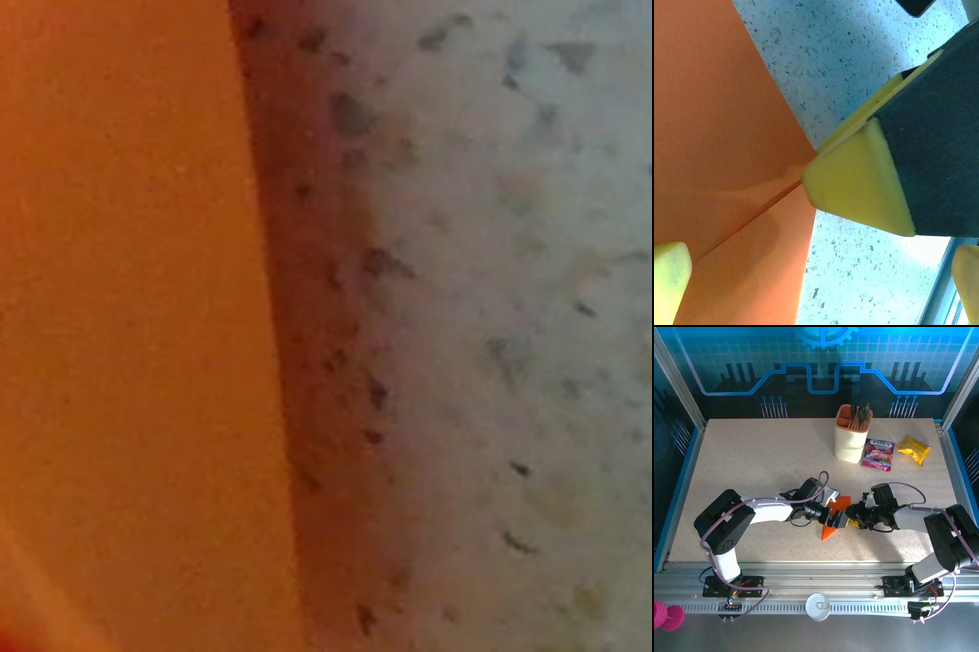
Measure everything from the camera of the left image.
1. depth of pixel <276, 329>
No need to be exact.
9 cm.
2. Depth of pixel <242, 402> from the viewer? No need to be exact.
9 cm, roughly.
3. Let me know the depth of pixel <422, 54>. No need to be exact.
Roughly 8 cm from the viewpoint.
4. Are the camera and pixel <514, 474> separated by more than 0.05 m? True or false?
True
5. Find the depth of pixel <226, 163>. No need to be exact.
About 8 cm from the camera.
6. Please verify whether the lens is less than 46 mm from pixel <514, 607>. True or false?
False
